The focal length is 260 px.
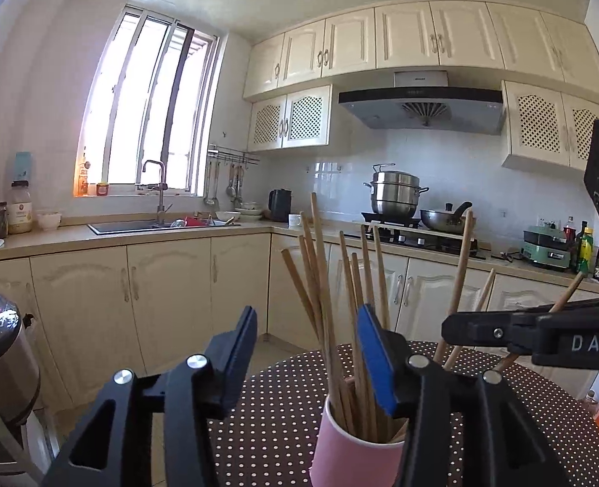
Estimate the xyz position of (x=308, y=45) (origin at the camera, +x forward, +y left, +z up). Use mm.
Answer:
(1520, -56, 1475)

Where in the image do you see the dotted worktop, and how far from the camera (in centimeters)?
(278, 419), 25.6 centimeters

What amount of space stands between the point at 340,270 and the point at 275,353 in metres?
0.692

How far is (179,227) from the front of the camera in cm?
125.3

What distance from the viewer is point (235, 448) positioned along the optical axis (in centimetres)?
20.2

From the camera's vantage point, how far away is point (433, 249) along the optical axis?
1140mm

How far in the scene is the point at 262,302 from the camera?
1.613 m

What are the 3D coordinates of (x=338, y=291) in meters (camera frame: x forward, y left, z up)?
(1.346, -0.207, -0.251)

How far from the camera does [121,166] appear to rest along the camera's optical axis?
4.468 feet

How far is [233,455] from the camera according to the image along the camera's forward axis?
192mm

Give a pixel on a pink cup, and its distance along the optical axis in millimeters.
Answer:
(351, 465), 128 millimeters

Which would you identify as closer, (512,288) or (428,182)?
(512,288)

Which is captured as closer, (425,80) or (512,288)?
(512,288)

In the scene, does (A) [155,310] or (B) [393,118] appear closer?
(A) [155,310]

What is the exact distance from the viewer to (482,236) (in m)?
1.388

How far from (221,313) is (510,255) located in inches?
65.22

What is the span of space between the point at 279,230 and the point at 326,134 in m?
0.720

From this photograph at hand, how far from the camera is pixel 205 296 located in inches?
48.59

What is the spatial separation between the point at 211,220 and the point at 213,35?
1671 millimetres
